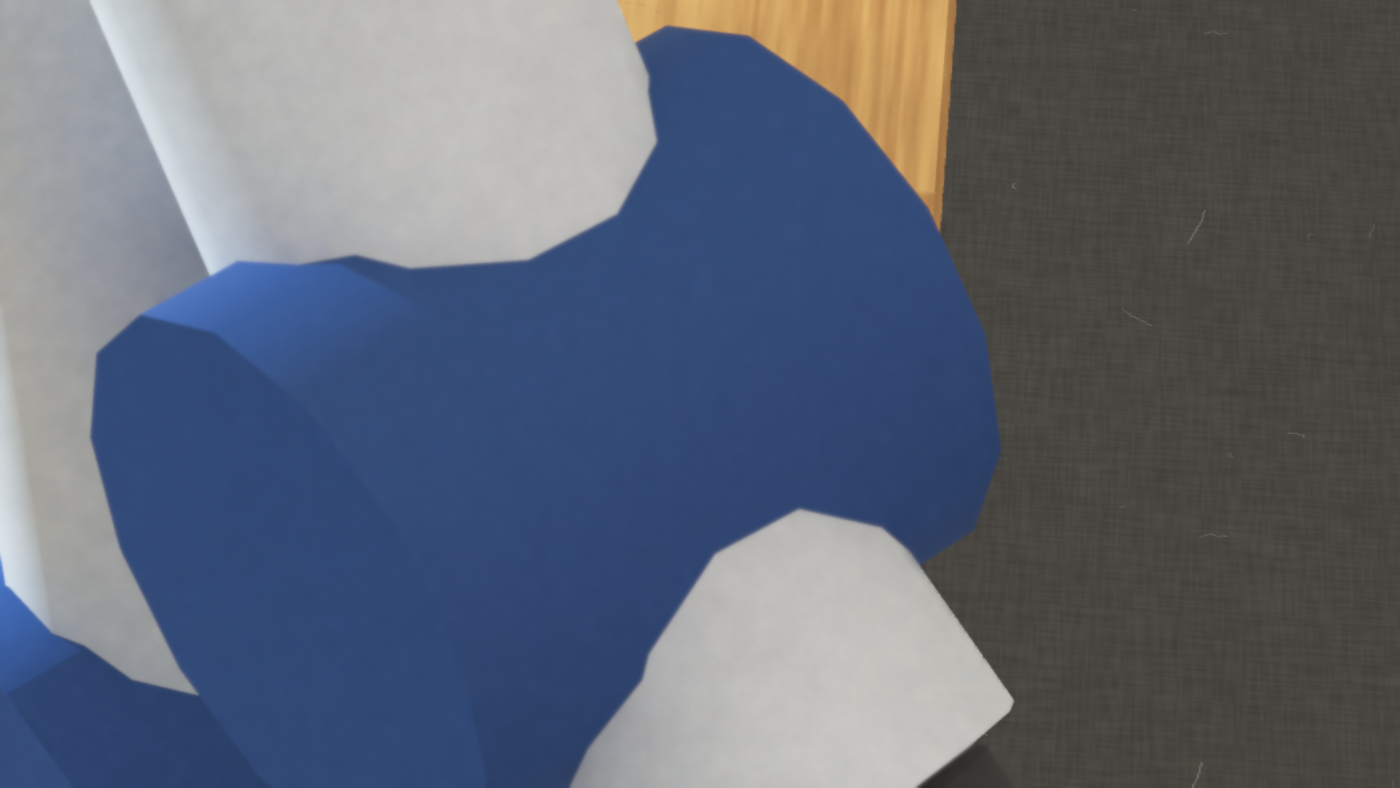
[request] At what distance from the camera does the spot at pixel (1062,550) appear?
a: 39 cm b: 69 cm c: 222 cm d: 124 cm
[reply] c
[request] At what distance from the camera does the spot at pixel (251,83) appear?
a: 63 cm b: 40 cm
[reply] a
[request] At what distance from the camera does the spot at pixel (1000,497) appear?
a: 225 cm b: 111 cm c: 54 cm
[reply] a
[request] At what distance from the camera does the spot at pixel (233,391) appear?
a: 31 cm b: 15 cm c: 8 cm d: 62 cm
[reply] d
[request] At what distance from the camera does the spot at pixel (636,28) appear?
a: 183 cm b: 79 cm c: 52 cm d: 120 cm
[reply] d
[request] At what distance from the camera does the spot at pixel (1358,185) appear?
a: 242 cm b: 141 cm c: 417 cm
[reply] a
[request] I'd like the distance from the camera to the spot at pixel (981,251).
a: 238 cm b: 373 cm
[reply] a
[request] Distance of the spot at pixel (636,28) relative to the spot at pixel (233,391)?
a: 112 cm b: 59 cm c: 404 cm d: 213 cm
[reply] b
